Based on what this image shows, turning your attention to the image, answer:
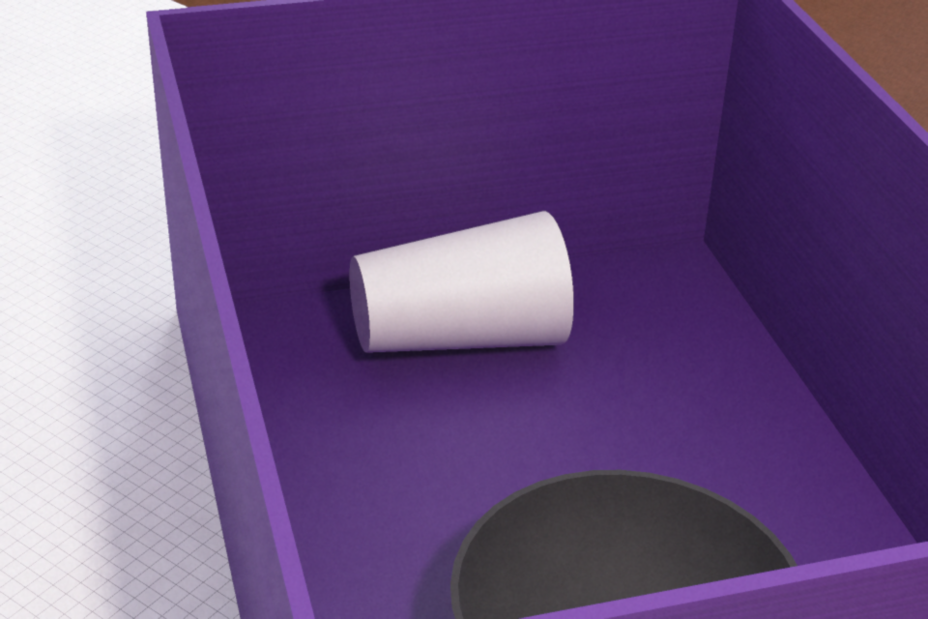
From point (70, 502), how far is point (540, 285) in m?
0.24

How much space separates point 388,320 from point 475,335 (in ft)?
0.14

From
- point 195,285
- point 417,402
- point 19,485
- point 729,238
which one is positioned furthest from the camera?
point 729,238

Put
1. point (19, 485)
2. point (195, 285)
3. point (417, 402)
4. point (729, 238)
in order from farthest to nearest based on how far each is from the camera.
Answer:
point (729, 238), point (417, 402), point (19, 485), point (195, 285)

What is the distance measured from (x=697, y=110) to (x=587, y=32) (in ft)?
0.28

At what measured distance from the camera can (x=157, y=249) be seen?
852 millimetres

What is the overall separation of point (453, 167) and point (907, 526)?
0.937 ft

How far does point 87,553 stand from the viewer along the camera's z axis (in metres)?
0.66

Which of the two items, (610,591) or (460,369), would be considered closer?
(610,591)

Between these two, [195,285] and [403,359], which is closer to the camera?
[195,285]

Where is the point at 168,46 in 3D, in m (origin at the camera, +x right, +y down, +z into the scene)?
(-0.137, -0.121, 0.713)

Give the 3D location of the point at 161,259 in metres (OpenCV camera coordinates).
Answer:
(-0.165, -0.027, 0.844)

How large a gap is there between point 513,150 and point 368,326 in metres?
0.13

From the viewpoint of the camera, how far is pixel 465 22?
2.452 ft

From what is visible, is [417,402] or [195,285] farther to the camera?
[417,402]

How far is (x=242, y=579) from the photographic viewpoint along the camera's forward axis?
1.942ft

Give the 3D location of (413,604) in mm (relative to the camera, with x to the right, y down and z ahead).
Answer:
(-21, 123, 641)

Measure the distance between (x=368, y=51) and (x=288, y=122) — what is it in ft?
0.17

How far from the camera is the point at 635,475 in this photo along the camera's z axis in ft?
2.10

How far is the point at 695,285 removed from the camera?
83.2 cm

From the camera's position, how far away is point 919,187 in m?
0.64

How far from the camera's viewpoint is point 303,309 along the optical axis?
80.6cm

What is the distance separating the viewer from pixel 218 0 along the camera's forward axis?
2.50 m
